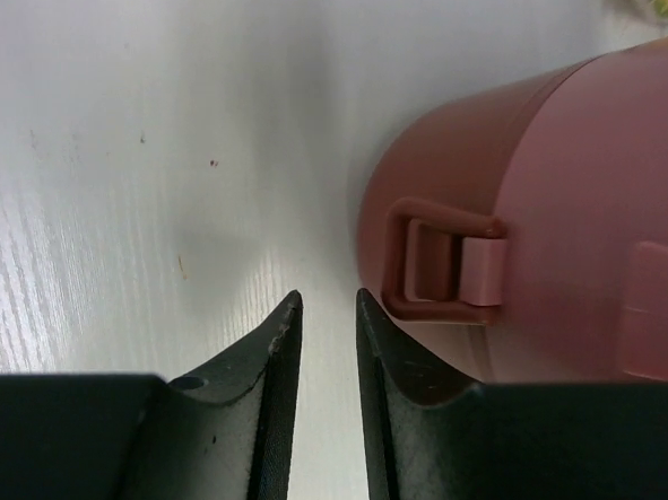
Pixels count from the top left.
is the camera less than 9cm away from the surface at (387,173)
(yes/no)
no

is the camera less than 9cm away from the surface at (9,67)
(yes/no)
no

is the camera less than 26cm away from the surface at (260,314)
(yes/no)
yes

is the camera less than 50cm away from the surface at (348,160)
(yes/no)
yes

is the camera less than 10cm away from the surface at (257,242)
(yes/no)
no

is the camera less than 8cm away from the surface at (508,366)
(yes/no)
no

